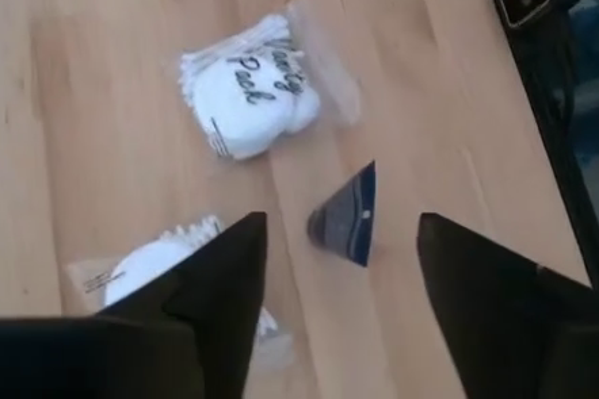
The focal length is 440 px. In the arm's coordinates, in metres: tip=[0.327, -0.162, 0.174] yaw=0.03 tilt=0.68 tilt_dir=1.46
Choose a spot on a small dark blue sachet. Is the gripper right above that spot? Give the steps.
Small dark blue sachet: pixel (346, 217)
Spot straight below the gripper: (292, 277)
Gap right in the image ~ 0.020 m
Gap up in the image ~ 0.023 m
Image right, in the arm's axes = (cos(yaw), sin(yaw)) = (cos(0.03), sin(0.03)) = (1.000, 0.030)
Image up, in the arm's axes = (-sin(yaw), cos(yaw)) = (-0.030, 1.000)
Move = gap right * image right + gap up * image up = 0.020 * (1.000, 0.030) + 0.023 * (-0.030, 1.000) = (0.019, 0.024) m
Target = tip + move = (0.327, -0.162) + (0.019, 0.024) = (0.346, -0.138) m
Distance to move = sqrt(0.019**2 + 0.024**2) = 0.031 m
Lined up (within 0.02 m)? 0.031 >= 0.02, so no
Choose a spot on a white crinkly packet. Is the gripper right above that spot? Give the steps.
White crinkly packet: pixel (255, 88)
Spot straight below the gripper: (292, 277)
Gap right in the image ~ -0.028 m
Gap up in the image ~ 0.110 m
Image right, in the arm's axes = (cos(yaw), sin(yaw)) = (cos(0.03), sin(0.03)) = (1.000, 0.030)
Image up, in the arm's axes = (-sin(yaw), cos(yaw)) = (-0.030, 1.000)
Move = gap right * image right + gap up * image up = -0.028 * (1.000, 0.030) + 0.110 * (-0.030, 1.000) = (-0.031, 0.109) m
Target = tip + move = (0.327, -0.162) + (-0.031, 0.109) = (0.296, -0.053) m
Distance to move = sqrt((-0.031)**2 + 0.109**2) = 0.113 m
Lined up (within 0.02 m)? 0.113 >= 0.02, so no
